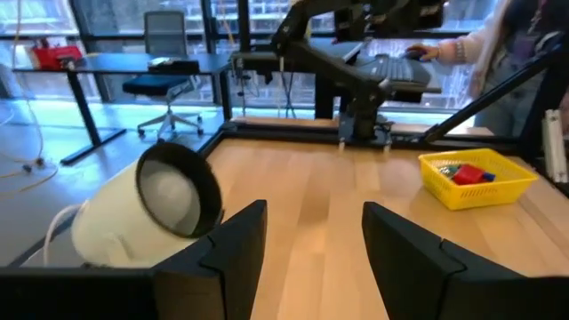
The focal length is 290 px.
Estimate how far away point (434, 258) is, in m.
0.064
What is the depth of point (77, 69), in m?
2.043
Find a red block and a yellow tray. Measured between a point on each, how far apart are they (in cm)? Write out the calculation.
Red block: at (468, 174), depth: about 49.5 cm
Yellow tray: at (499, 192), depth: about 47.3 cm
Gap in the image plane: about 4.6 cm
Depth gap = 49.5 - 47.3 = 2.2 cm
Straight-line distance = sqrt(gap in the image plane^2 + depth gap^2) = sqrt(4.6^2 + 2.2^2) = 5.1 cm
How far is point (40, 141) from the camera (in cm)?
288.0
